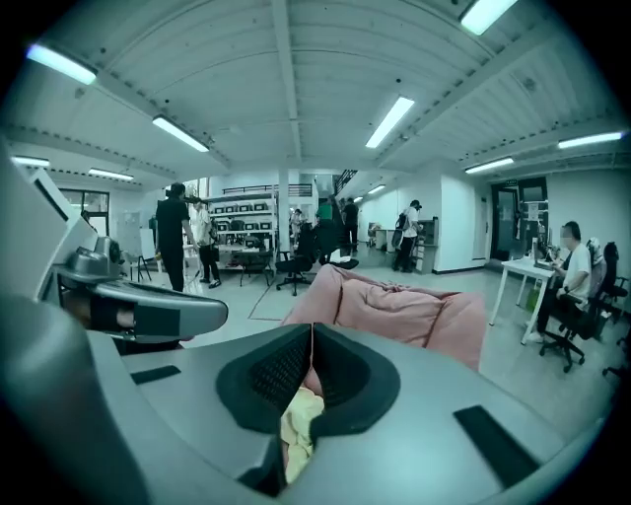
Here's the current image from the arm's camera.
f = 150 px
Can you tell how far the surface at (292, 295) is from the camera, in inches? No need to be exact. About 89 in.
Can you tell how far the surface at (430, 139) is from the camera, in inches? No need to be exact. About 80 in.
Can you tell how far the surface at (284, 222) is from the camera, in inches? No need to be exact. About 138 in.
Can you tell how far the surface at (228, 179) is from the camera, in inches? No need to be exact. About 162 in.
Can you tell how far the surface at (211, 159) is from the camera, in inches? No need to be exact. About 112 in.
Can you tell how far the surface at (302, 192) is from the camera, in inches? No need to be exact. About 176 in.
